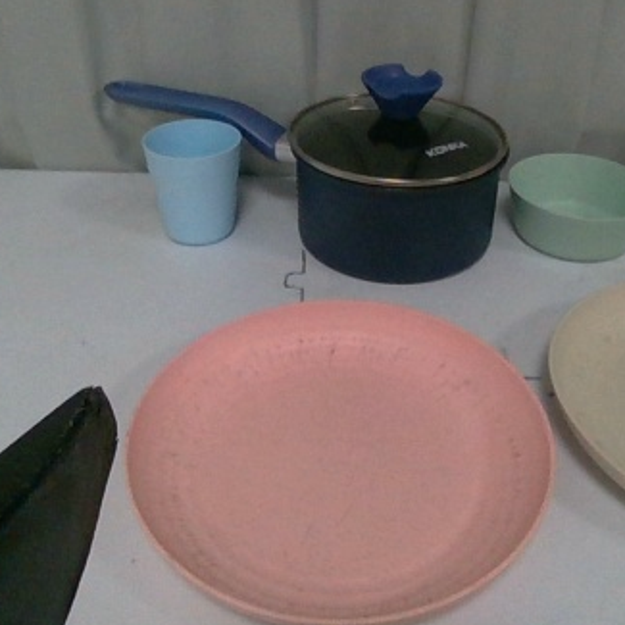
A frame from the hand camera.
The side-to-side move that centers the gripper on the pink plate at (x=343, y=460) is 6 mm to the left.
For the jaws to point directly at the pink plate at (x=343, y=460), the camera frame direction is down.
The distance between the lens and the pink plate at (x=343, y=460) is 427 mm.
